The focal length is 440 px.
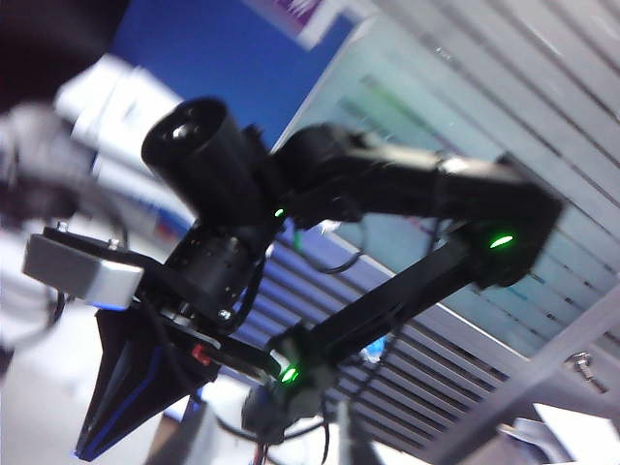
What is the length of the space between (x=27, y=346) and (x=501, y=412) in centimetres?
118.4

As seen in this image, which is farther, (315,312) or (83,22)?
(315,312)

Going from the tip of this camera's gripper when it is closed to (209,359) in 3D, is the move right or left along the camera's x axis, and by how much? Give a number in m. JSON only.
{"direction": "left", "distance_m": 0.059}

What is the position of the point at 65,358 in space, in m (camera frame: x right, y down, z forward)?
(-0.269, 0.133, 0.470)

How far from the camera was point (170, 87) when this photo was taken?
82.1 cm

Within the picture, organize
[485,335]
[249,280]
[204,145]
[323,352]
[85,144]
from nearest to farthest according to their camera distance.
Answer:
[204,145] → [249,280] → [323,352] → [85,144] → [485,335]

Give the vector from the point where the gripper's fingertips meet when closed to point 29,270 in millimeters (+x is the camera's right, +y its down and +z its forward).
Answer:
(-137, -19, 129)

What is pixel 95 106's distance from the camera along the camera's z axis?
64.3 centimetres

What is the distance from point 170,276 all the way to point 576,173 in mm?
1007

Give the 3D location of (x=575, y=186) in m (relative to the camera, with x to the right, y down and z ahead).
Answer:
(0.587, -0.108, 1.008)

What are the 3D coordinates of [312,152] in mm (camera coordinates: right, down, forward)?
(-4, -59, 318)

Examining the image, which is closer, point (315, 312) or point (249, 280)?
point (249, 280)

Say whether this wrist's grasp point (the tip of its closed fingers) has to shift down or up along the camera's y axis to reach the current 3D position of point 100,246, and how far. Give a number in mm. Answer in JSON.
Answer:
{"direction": "up", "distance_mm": 31}

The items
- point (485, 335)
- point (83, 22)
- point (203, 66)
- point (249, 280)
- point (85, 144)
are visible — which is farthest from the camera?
point (485, 335)

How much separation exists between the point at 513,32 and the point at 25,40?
84.9cm

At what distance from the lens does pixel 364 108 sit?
946mm

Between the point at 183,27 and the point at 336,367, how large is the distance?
64.1 cm

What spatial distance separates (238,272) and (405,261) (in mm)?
833

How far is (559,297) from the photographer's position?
3.619 feet

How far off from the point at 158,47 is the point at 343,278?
0.634 metres

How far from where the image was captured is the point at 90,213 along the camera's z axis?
0.651 metres

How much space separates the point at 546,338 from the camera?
1155 mm

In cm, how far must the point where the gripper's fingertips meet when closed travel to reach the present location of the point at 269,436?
45.7

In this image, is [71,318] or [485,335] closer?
[71,318]

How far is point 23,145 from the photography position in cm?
64.7

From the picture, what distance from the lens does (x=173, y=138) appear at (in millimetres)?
290

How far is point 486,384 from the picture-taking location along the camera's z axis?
3.908 feet
